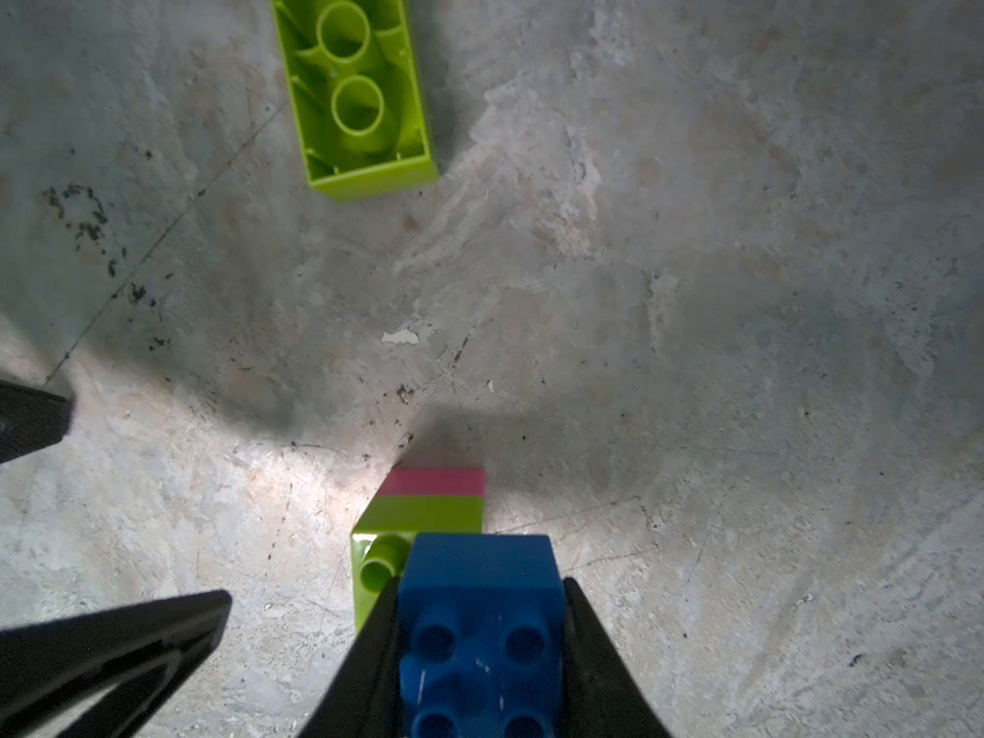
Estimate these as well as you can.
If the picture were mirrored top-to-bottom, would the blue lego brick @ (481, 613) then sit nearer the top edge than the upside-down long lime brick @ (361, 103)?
yes

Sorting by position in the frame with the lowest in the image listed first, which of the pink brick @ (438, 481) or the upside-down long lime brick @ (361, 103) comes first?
the pink brick

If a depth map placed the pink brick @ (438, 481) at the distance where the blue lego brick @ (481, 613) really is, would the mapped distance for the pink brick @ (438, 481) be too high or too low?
too low

